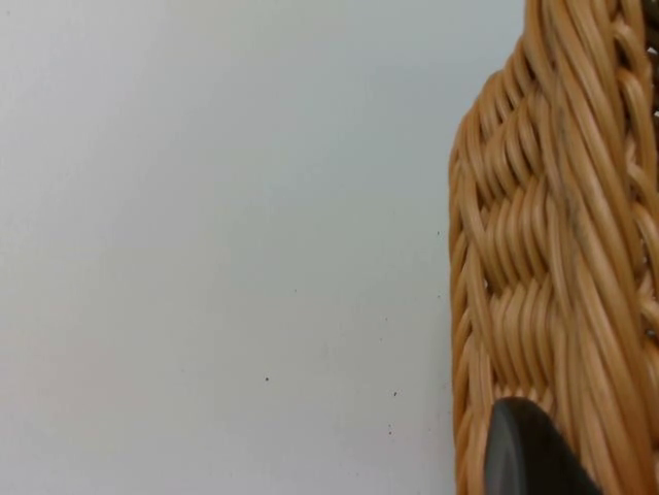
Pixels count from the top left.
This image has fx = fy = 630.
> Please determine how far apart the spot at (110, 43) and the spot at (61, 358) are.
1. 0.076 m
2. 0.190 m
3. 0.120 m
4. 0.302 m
3
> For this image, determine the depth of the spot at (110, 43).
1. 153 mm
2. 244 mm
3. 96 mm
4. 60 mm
2
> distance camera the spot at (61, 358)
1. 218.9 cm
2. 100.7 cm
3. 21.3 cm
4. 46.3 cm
3
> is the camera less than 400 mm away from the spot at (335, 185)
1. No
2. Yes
2
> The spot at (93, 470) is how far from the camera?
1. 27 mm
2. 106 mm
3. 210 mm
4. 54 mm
3
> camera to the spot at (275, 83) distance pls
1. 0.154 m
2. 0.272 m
2
